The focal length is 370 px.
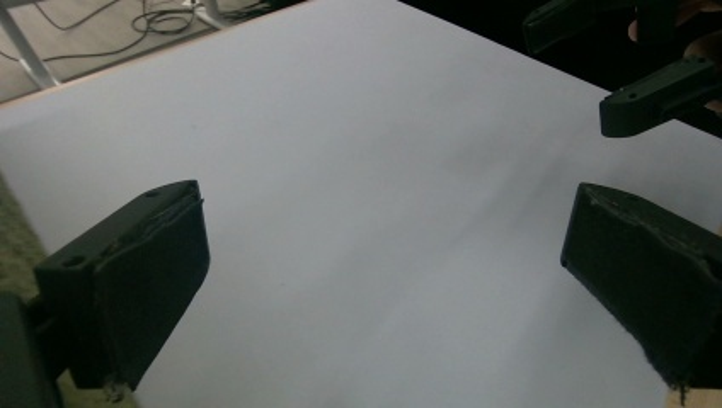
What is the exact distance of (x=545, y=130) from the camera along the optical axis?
0.353 metres

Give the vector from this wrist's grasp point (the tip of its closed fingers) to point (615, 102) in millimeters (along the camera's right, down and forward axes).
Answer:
(101, -46, 48)

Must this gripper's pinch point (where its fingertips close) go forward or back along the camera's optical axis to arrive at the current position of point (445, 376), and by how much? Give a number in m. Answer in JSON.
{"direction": "forward", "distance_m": 0.091}

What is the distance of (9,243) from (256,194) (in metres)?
0.154

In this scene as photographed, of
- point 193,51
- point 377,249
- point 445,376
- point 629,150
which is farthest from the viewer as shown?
point 193,51

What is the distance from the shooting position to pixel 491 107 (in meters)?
0.368

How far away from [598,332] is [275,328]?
19.7 cm

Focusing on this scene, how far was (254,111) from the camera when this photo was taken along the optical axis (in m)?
0.340

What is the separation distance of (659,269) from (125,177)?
0.316 m

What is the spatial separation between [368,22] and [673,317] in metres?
0.479

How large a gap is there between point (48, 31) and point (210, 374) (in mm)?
2111

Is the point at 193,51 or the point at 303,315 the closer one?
the point at 303,315

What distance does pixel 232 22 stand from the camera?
174.2 cm

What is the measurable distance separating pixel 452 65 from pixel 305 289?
1.025 feet

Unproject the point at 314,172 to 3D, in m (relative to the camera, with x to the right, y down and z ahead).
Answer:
(-0.037, -0.025, 0.295)

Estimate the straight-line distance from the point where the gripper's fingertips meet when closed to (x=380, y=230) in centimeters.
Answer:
15.3

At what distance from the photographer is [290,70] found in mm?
386

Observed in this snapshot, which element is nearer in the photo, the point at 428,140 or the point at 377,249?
the point at 377,249

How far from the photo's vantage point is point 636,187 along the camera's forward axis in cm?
31.1

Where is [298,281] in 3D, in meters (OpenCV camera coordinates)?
(-0.039, 0.049, 0.234)

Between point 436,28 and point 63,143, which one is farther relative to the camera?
point 436,28

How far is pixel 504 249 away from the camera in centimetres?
26.0

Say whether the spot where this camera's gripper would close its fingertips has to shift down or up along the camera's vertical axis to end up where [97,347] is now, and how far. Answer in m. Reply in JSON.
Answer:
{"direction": "down", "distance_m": 0.022}

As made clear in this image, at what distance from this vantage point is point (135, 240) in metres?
0.068

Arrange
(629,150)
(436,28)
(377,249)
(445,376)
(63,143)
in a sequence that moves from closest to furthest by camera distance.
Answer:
(445,376)
(377,249)
(63,143)
(629,150)
(436,28)

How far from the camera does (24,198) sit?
25.7cm

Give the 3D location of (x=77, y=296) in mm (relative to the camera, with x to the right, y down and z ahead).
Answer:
(-45, 15, 58)
